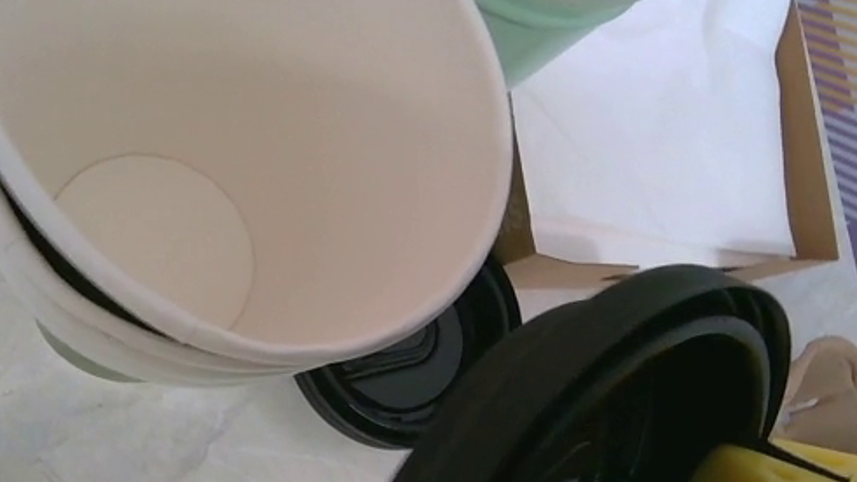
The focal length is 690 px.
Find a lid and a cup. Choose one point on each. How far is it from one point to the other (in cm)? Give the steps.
Lid: pixel (379, 399), depth ≈ 25.6 cm
Cup: pixel (246, 119), depth ≈ 17.5 cm
Gap in the image plane ≈ 8.6 cm
Depth gap = 25.6 − 17.5 = 8.1 cm
Straight-line distance = √(gap in the image plane² + depth gap²) = √(8.6² + 8.1²) = 11.8 cm
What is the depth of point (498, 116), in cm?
12.3
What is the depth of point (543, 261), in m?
0.265
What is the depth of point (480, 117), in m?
0.124
